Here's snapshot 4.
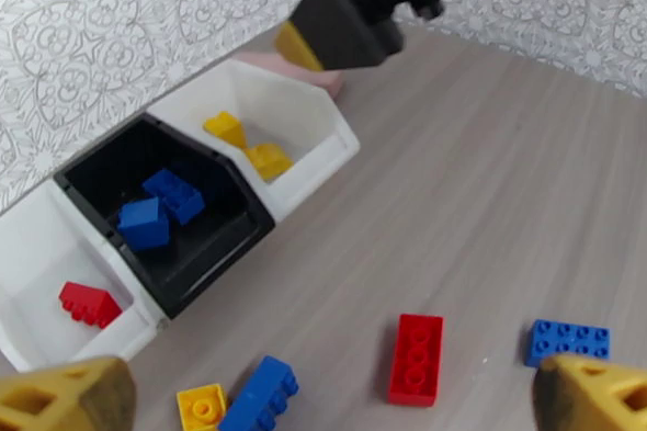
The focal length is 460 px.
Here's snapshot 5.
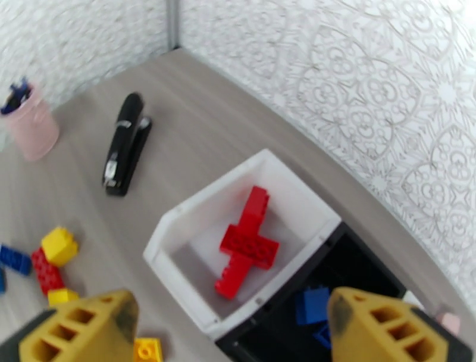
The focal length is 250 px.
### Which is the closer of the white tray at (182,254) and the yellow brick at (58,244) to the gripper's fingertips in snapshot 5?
The white tray

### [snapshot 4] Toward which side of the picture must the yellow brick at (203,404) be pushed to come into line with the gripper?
Right

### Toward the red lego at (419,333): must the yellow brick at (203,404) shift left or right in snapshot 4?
Right

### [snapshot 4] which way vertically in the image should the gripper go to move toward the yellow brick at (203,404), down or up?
Down

